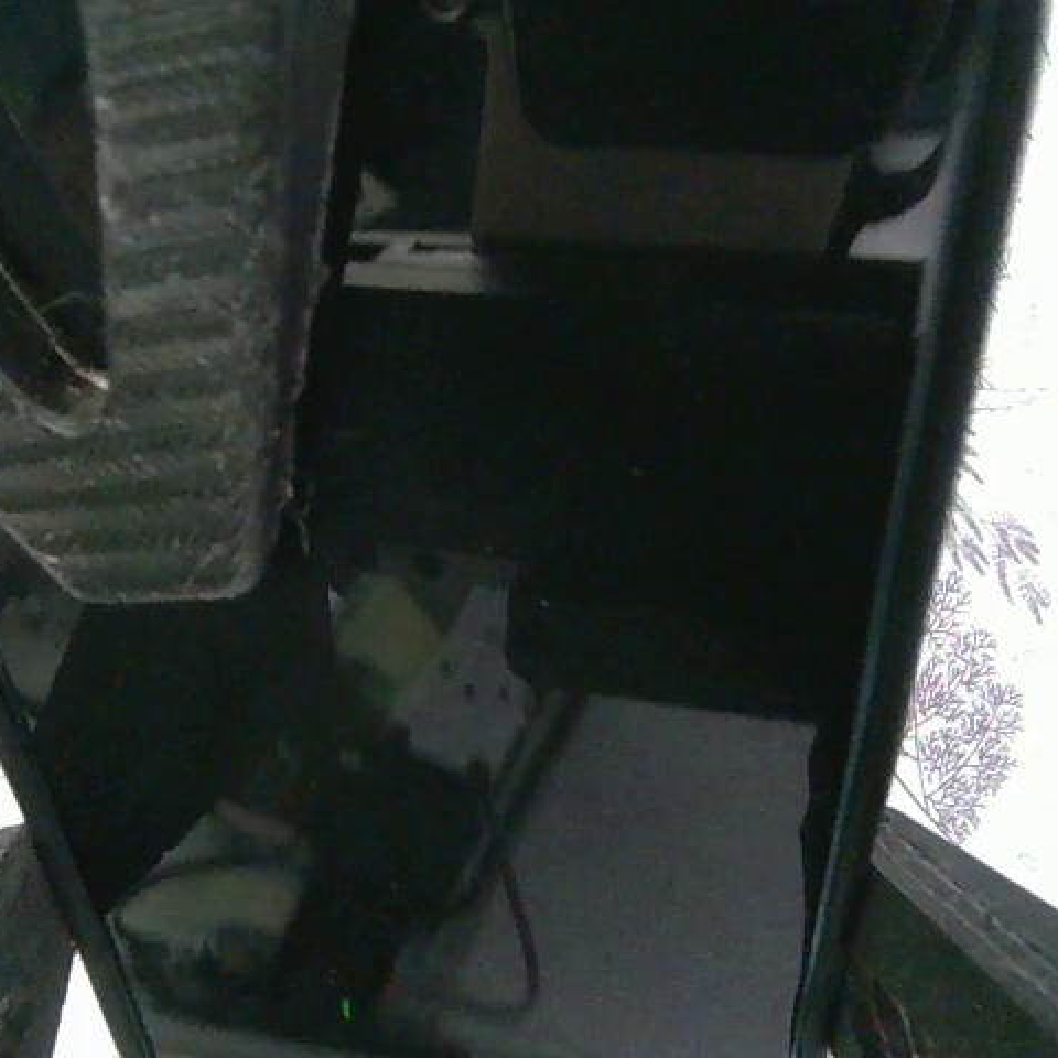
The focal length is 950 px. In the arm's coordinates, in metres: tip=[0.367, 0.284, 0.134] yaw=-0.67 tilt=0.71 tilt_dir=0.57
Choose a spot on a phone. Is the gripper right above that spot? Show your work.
Phone: pixel (594, 552)
Spot straight below the gripper: (448, 874)
Gap right in the image ≈ 0.000 m
Gap up in the image ≈ 0.026 m
Image right, in the arm's axes = (cos(yaw), sin(yaw)) = (cos(-0.67), sin(-0.67)) = (0.784, -0.621)
Image up, in the arm's axes = (-sin(yaw), cos(yaw)) = (0.621, 0.784)
Move = gap right × image right + gap up × image up = 0.000 × (0.784, -0.621) + 0.026 × (0.621, 0.784) = (0.016, 0.020) m
Goal = tip + move = (0.367, 0.284) + (0.016, 0.020) = (0.383, 0.304) m
Length of the move = √(0.016² + 0.020²) = 0.026 m
Lined up (within 0.02 m)? 0.026 ≥ 0.02, so no
